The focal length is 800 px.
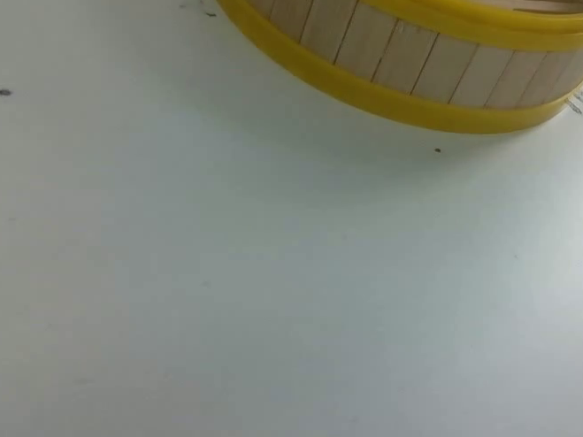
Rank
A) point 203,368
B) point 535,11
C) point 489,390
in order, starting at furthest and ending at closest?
point 535,11 → point 489,390 → point 203,368

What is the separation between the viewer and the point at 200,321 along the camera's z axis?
0.28m

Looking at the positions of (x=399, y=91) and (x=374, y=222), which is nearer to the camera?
(x=374, y=222)

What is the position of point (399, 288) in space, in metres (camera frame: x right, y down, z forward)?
(0.042, 0.027, 0.306)

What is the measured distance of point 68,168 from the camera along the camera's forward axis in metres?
0.30

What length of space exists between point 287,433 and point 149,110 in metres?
0.15

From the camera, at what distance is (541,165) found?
0.38 meters

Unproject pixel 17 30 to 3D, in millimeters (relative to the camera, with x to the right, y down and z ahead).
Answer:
(-111, -77, 342)

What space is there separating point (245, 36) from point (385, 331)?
165 mm

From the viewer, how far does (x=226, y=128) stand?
33.8 cm

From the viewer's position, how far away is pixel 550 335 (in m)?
0.31

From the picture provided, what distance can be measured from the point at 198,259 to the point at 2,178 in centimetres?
7.3

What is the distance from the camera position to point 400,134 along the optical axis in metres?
0.37

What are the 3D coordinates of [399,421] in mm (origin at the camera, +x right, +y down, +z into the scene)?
(36, 68, 269)

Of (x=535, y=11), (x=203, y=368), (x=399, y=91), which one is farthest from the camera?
(x=535, y=11)

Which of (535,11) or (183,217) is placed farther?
(535,11)

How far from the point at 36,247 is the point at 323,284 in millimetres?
99

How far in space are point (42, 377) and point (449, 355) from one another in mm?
138

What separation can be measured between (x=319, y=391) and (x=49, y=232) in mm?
106

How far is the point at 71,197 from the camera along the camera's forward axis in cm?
29.5

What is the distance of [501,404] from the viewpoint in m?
0.28

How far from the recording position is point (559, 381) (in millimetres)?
297

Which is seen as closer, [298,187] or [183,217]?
[183,217]
